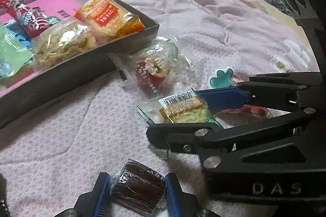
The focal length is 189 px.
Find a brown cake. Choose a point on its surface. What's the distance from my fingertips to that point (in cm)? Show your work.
Where the fingertips would meet: at (139, 178), depth ~ 13.1 cm
Brown cake: at (138, 189), depth ~ 10.6 cm
Forward = object depth - fingertip depth = 10.6 - 13.1 = -2.5 cm
Right of the fingertips ~ 0.0 cm
Down from the fingertips ~ 0.0 cm
Straight-line distance = sqrt(forward**2 + right**2 + down**2) = sqrt((-2.5)**2 + 0.0**2 + 0.0**2) = 2.5 cm
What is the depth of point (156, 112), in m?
0.156
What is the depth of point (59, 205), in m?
0.108
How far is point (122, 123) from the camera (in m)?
0.147
